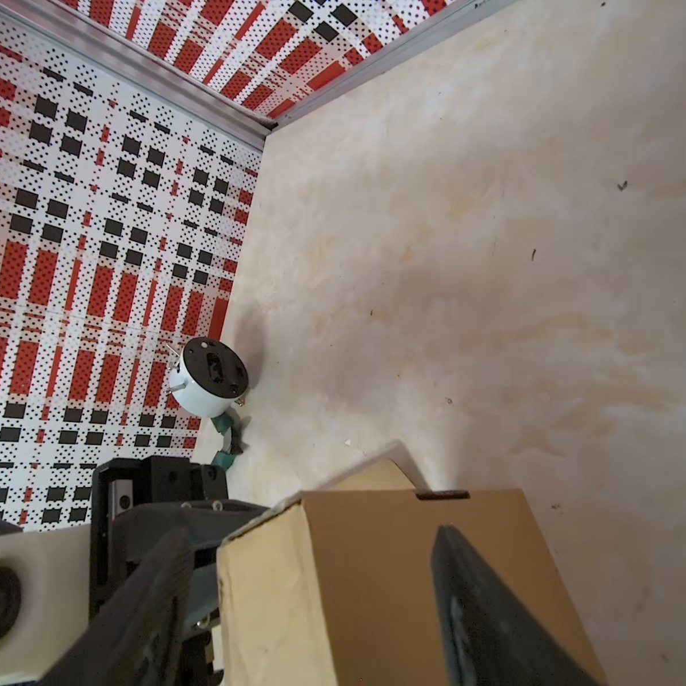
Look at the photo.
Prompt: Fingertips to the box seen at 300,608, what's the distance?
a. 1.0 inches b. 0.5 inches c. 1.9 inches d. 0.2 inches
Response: a. 1.0 inches

